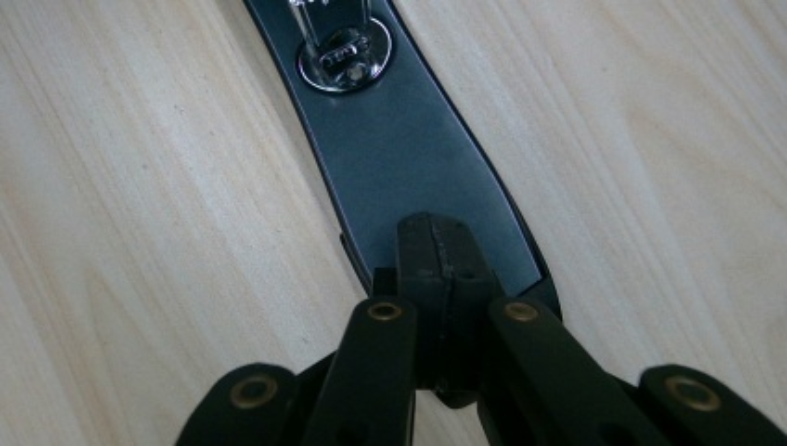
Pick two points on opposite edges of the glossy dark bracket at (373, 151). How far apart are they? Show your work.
Physical span ≈ 4.2 cm
Edge pixels: (324, 176), (455, 111)
Apparent span = √((455 - 324)² + (176 - 111)²) = 146 px
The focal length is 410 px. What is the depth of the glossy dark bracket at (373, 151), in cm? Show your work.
Depth = focal length × physical span / apparent span = 410 × 4.2 / 146 = 11.8 cm
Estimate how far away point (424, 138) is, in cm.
11.4
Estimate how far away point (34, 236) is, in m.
0.13
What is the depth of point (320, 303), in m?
0.13
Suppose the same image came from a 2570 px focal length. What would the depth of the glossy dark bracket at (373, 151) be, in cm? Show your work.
Depth = focal length × physical span / apparent span = 2570 × 4.2 / 146 = 73.9 cm
